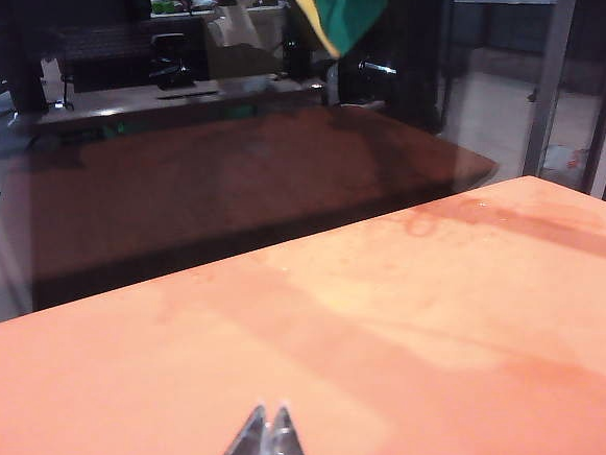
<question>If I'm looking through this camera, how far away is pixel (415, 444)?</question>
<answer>Approx. 31.2 cm</answer>
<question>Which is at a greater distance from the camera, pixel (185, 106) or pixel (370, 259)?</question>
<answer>Pixel (185, 106)</answer>
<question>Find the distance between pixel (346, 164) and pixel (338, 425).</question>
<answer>Approx. 52.8 cm</answer>
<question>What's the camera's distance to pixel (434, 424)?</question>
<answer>Approx. 32.5 cm</answer>
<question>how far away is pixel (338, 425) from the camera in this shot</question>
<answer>Approx. 32.8 cm</answer>
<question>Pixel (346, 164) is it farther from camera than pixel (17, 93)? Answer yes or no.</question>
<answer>No</answer>
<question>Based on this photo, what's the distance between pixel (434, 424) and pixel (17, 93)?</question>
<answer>Approx. 99.7 cm</answer>
